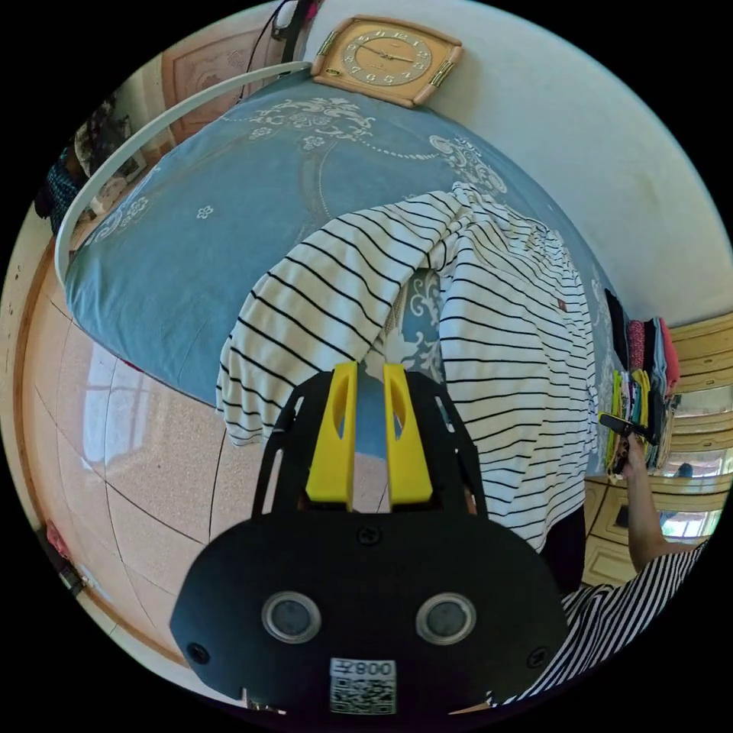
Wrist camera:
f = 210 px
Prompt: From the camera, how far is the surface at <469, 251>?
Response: 0.245 meters

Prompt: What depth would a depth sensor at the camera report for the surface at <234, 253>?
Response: 0.172 meters

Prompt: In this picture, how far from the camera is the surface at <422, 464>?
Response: 0.070 meters

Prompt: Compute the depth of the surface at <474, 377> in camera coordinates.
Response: 0.225 meters

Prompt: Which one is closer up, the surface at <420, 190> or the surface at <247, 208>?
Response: the surface at <247, 208>

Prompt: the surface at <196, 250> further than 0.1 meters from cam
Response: yes

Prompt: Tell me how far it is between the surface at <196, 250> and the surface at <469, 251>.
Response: 0.331 meters

